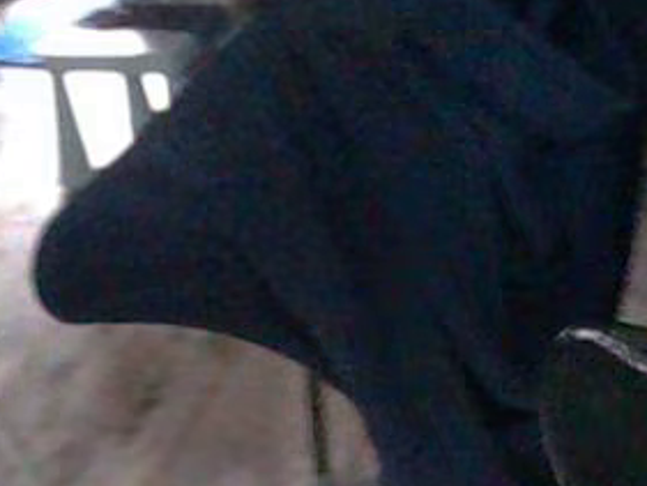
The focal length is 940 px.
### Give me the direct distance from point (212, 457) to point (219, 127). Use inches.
It's about 29.9 in.

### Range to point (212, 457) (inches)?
I'd estimate 39.6 in.

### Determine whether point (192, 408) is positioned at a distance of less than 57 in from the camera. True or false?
True.

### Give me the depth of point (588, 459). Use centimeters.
I'd estimate 9.5 cm.

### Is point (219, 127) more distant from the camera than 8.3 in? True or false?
True.

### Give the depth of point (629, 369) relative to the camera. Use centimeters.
8.8 cm, roughly.

